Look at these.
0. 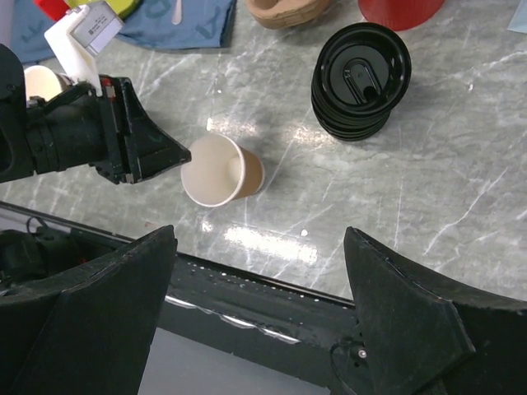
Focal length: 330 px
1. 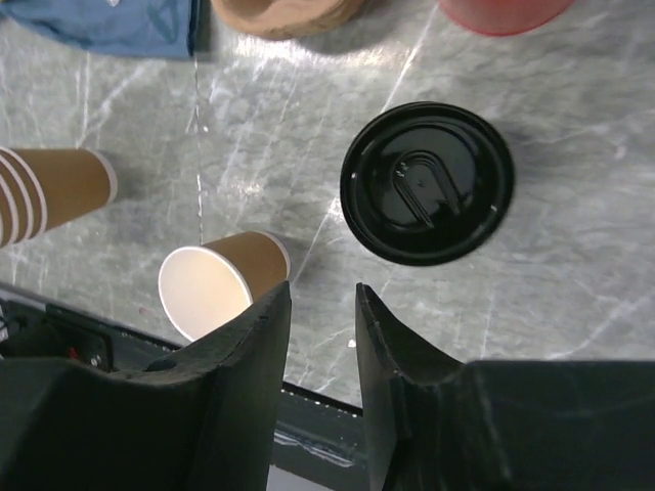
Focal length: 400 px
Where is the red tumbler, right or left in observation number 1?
right

